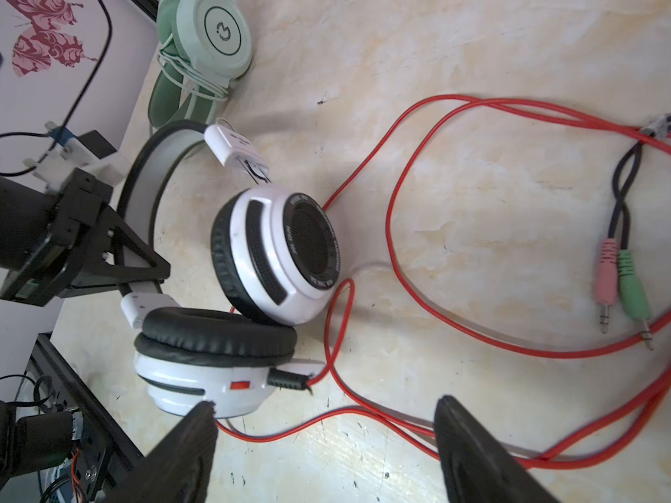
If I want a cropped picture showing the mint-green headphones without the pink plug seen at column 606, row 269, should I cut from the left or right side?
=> right
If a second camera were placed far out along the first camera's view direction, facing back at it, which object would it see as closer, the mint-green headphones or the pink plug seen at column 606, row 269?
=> the mint-green headphones
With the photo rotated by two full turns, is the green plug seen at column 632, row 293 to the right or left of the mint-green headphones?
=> right
